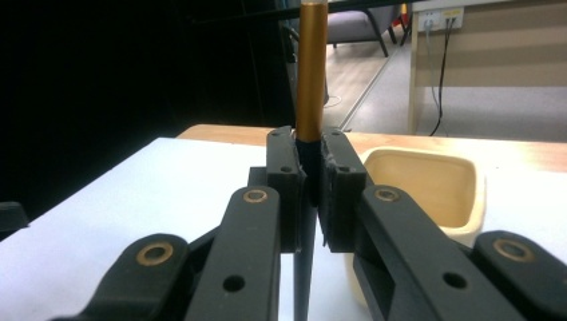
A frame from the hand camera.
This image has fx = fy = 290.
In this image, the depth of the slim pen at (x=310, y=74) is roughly 0.09 m.
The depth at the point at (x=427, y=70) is 1.39 m.
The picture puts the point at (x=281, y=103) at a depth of 1.57 m.
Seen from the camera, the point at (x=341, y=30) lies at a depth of 3.15 m.
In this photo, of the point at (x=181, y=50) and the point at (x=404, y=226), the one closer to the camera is the point at (x=404, y=226).
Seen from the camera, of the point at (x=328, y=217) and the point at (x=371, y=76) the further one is the point at (x=371, y=76).
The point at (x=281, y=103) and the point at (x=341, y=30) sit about 2.04 m from each other.
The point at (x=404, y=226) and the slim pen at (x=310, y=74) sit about 0.05 m from each other.
